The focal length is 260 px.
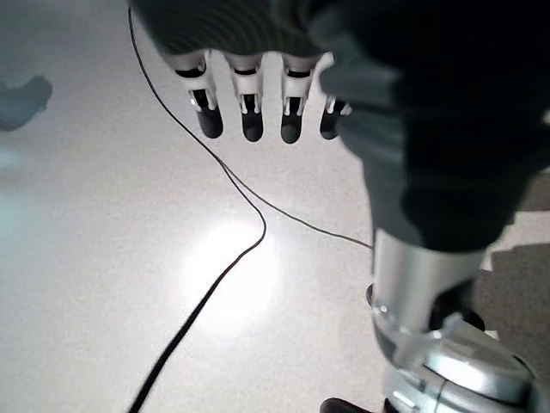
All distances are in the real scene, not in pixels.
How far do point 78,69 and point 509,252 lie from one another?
1192 millimetres

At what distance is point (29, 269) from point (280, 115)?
30.27 inches

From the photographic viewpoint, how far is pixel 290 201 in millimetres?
612

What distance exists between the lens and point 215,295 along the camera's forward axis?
59.4 cm

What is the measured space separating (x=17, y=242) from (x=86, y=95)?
18.06 inches

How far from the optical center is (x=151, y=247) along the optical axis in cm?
64.8

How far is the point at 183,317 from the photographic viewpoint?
1.955 feet

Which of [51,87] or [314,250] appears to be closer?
[314,250]

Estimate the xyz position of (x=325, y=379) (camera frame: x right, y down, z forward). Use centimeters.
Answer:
(10.5, 29.8, 51.2)

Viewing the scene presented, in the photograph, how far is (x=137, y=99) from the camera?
0.75 m

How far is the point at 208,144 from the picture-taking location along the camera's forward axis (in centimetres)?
68.7

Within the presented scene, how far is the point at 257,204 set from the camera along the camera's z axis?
62.3 cm

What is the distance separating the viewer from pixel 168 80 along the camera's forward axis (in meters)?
0.74

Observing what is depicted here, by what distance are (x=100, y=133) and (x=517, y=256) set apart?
1009 millimetres

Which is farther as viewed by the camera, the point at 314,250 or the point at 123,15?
the point at 123,15

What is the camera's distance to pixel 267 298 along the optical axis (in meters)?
0.57

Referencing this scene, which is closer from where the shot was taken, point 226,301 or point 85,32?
point 226,301

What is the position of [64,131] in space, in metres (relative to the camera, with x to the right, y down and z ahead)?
(-0.598, -0.272, 0.779)

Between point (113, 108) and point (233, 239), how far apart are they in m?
0.53

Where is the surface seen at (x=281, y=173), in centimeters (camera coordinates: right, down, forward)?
(2.5, -12.6, 63.4)

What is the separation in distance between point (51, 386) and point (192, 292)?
0.41 m
